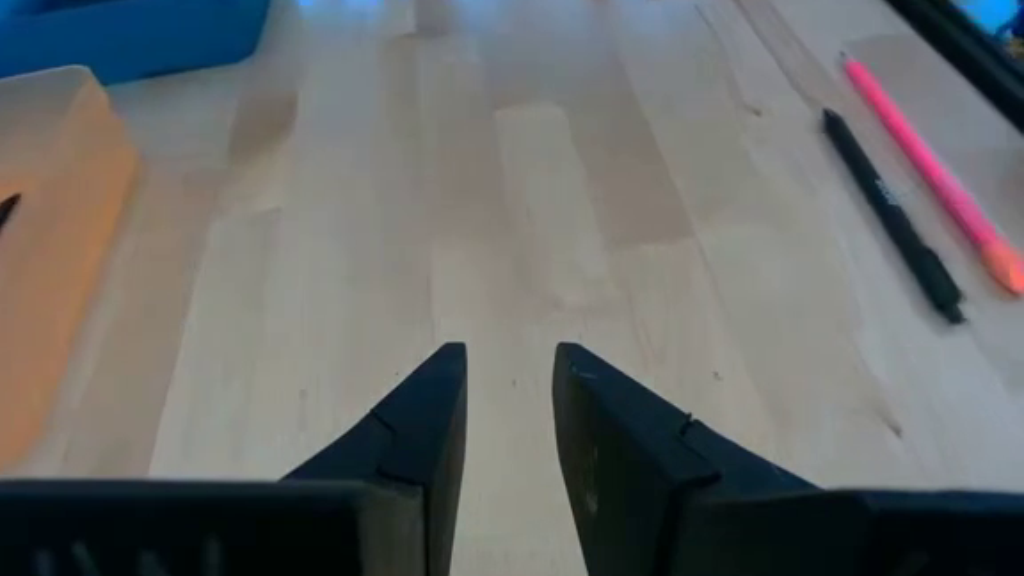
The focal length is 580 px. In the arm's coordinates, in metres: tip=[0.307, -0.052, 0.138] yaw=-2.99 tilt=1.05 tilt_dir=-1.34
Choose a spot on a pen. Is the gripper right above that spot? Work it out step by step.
Pen: pixel (930, 274)
Going straight down, the gripper lands at: (539, 565)
Gap right in the image ~ 0.191 m
Gap up in the image ~ 0.114 m
Image right, in the arm's axes = (cos(yaw), sin(yaw)) = (cos(-2.99), sin(-2.99)) = (-0.989, -0.151)
Image up, in the arm's axes = (-sin(yaw), cos(yaw)) = (0.151, -0.989)
Move = gap right * image right + gap up * image up = 0.191 * (-0.989, -0.151) + 0.114 * (0.151, -0.989) = (-0.172, -0.142) m
New position = tip + move = (0.307, -0.052) + (-0.172, -0.142) = (0.135, -0.194) m
Distance to move = sqrt((-0.172)**2 + (-0.142)**2) = 0.223 m
Lined up (within 0.02 m)? 0.223 >= 0.02, so no
